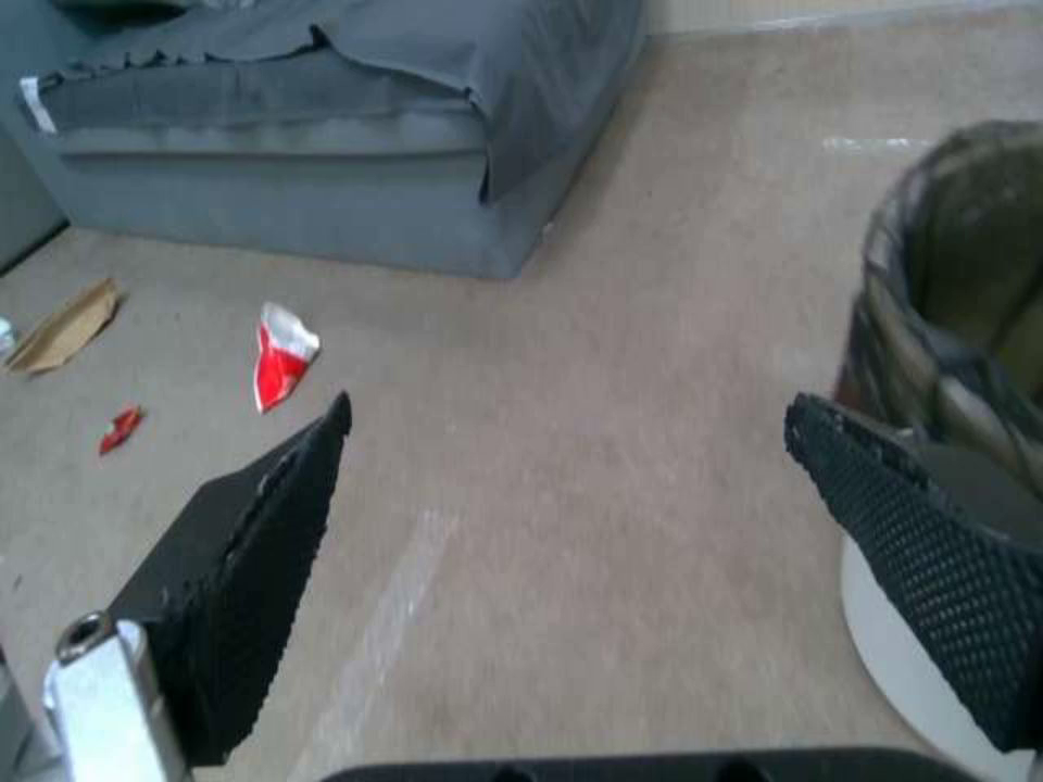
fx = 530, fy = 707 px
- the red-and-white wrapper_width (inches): 3.5
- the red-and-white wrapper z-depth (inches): 32.7
